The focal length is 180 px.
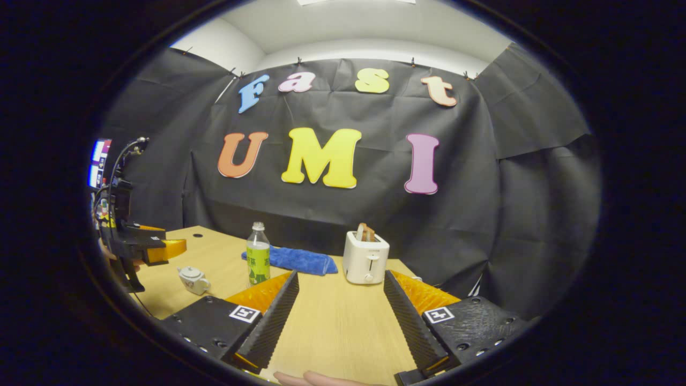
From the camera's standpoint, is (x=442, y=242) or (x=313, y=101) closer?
(x=442, y=242)

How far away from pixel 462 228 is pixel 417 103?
28.81 inches

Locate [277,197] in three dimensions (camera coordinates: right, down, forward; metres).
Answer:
(-0.322, -0.002, 0.787)

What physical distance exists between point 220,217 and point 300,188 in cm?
58.2

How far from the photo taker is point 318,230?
767 millimetres

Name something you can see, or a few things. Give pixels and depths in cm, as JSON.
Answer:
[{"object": "table", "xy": [332, 326], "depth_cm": 27.9}]

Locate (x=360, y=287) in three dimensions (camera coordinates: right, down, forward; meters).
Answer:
(0.052, 0.337, 0.493)

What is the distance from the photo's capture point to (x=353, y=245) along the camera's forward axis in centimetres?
53.0

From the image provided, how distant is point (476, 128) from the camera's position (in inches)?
24.07

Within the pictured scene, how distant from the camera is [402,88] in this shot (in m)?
0.74

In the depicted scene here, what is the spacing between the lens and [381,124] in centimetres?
75.1

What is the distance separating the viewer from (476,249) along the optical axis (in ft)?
1.95

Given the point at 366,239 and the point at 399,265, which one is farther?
the point at 399,265

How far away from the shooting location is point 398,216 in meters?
0.72

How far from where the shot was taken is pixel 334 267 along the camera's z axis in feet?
2.06

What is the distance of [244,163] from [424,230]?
3.306 feet

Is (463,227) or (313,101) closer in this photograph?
(463,227)

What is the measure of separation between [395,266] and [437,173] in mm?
495
